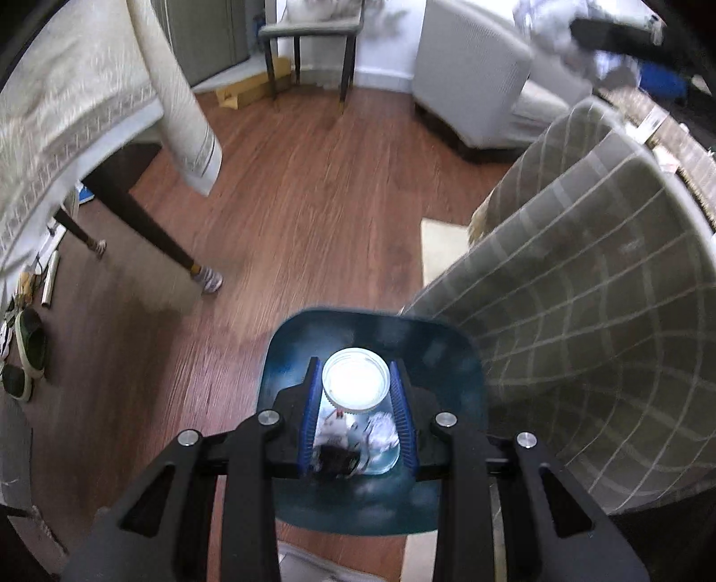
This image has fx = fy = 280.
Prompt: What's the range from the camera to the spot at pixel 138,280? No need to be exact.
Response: 59 centimeters.

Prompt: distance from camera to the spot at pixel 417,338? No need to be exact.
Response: 32 centimeters.

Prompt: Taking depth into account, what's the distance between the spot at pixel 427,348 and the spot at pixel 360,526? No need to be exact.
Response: 23 centimeters.

